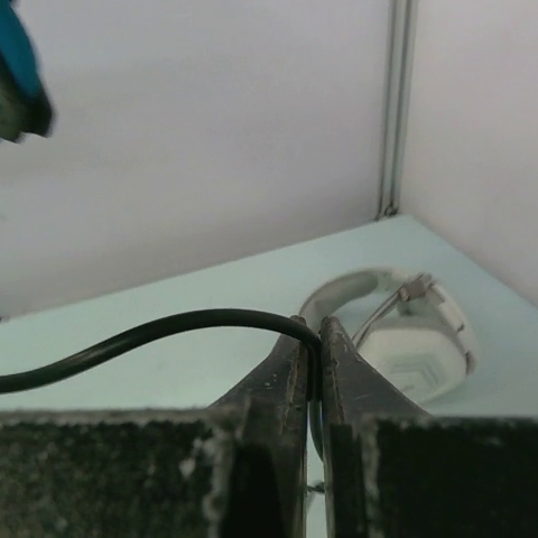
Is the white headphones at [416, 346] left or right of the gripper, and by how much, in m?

I need to move sideways to line up with the white headphones at [416, 346], and the move is 0.094 meters to the right.

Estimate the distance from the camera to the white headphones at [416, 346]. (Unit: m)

In this image, the depth of the white headphones at [416, 346] is roughly 0.451 meters.

